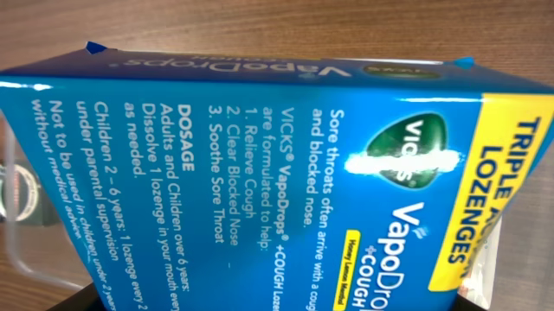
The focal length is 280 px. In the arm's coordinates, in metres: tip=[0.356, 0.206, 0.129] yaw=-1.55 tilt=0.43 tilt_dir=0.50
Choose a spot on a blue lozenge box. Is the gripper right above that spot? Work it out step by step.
Blue lozenge box: pixel (270, 184)
Where the gripper would land: (309, 188)
Gap right in the picture ≈ 0.009 m (measured in the arm's xy plane; from this camera angle, the point appears left of the landing spot)
Gap up in the picture ≈ 0.032 m
Picture right, in the arm's axes = (cos(yaw), sin(yaw)) = (cos(-1.55), sin(-1.55)) = (0.021, -1.000)
Picture up, in the arm's axes = (-sin(yaw), cos(yaw)) = (1.000, 0.021)
Move = gap right · picture right + gap up · picture up = 0.009 · (0.021, -1.000) + 0.032 · (1.000, 0.021) = (0.032, -0.008) m
Target = tip + move = (0.356, 0.206) + (0.032, -0.008) = (0.388, 0.198) m
Length of the move = √(0.032² + (-0.008)²) = 0.033 m
Lined up (within 0.02 m)? 0.033 ≥ 0.02, so no
